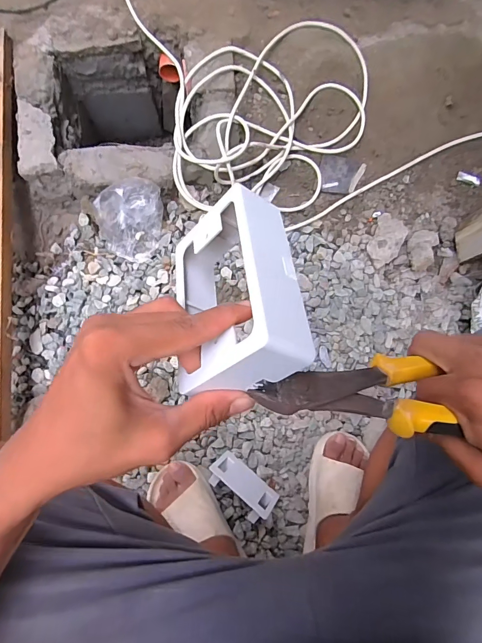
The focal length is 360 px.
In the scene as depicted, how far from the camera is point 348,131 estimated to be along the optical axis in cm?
83.0

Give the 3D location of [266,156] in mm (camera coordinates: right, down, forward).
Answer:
(57, -373, 808)

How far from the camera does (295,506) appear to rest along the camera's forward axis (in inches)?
24.56

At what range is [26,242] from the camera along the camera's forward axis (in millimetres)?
832

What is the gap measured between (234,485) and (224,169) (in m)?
0.62

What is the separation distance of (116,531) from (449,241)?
83.2 cm

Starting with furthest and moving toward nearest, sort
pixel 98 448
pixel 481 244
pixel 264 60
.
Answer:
pixel 264 60 > pixel 481 244 > pixel 98 448

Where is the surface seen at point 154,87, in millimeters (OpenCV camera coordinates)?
(-230, -624, 952)

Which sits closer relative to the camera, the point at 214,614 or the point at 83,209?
the point at 214,614

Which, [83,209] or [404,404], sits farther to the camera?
[83,209]

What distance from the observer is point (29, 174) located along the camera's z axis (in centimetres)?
75.7

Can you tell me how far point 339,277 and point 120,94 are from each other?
2.452ft

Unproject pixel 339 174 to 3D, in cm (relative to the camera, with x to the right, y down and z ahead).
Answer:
(22.7, -34.0, 82.5)

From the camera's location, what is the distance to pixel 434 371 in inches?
9.51

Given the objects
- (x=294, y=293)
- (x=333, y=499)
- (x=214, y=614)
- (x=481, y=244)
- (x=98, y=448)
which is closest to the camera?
(x=98, y=448)

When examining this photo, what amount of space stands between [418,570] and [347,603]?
0.07 m

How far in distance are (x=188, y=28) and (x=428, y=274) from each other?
771 mm

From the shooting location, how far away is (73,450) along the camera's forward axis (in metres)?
0.17

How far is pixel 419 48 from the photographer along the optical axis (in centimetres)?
83.8

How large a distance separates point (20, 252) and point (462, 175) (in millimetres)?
1028

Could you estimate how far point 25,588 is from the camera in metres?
0.26

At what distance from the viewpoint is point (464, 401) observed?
0.677 feet

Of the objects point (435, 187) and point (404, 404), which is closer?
point (404, 404)
